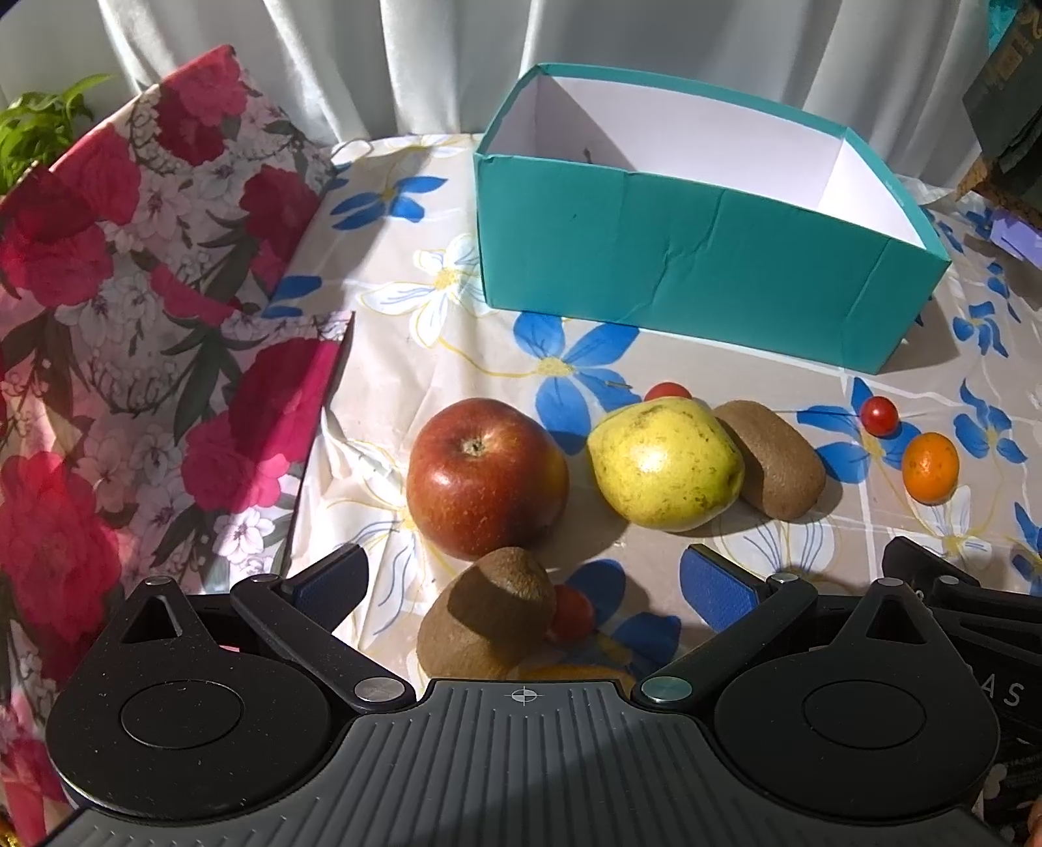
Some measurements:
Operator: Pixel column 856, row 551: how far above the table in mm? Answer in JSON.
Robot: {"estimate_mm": 0}
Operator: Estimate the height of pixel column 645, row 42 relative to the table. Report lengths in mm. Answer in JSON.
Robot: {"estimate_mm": 114}
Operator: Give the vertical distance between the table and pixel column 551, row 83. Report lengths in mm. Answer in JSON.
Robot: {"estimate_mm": 89}
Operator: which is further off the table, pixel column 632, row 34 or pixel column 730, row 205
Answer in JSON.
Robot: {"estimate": "pixel column 632, row 34"}
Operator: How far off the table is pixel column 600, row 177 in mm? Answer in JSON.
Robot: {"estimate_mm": 103}
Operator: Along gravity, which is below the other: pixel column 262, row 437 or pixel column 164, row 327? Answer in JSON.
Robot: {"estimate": "pixel column 262, row 437"}
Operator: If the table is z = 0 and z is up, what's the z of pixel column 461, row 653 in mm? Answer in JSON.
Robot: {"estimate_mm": 39}
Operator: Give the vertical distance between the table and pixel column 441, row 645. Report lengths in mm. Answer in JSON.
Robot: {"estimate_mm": 36}
